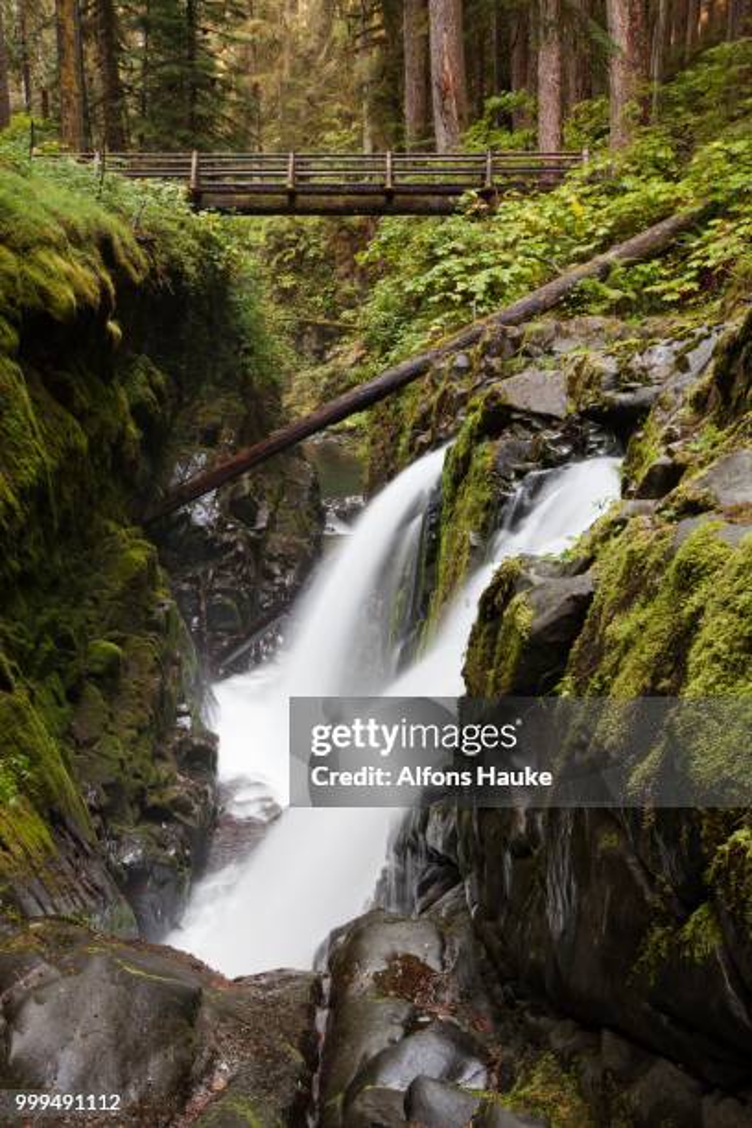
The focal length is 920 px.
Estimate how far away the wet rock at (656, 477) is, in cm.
569.5
